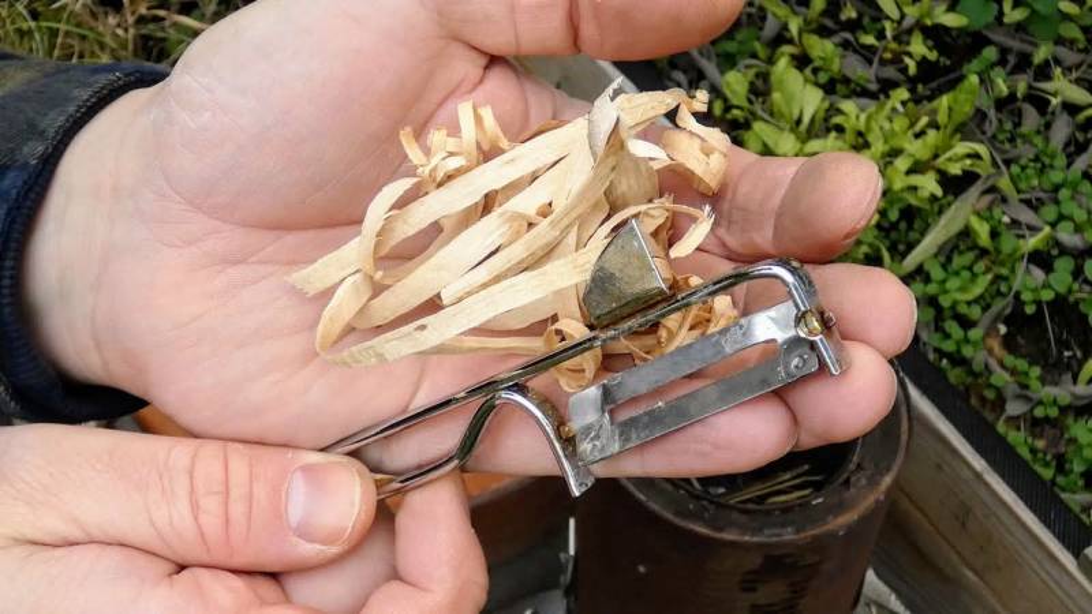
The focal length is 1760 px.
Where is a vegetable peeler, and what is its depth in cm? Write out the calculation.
Location: (627, 314)
Opposite edges: (324, 449), (819, 302)
Apparent size = sqrt((819 - 324)**2 + (449 - 302)**2) = 516 px
Actual size ~ 11.0 cm
Depth = focal length * actual size / apparent size = 1760 * 11.0 / 516 = 37.5 cm
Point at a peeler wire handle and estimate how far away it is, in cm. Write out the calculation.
Location: (573, 349)
Opposite edges: (332, 452), (815, 292)
Apparent size = sqrt((815 - 332)**2 + (452 - 292)**2) = 509 px
Actual size ~ 11.1 cm
Depth = focal length * actual size / apparent size = 1760 * 11.1 / 509 = 38.4 cm
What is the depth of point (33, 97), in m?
0.45
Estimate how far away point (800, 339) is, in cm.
36.5
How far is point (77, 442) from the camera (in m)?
0.41
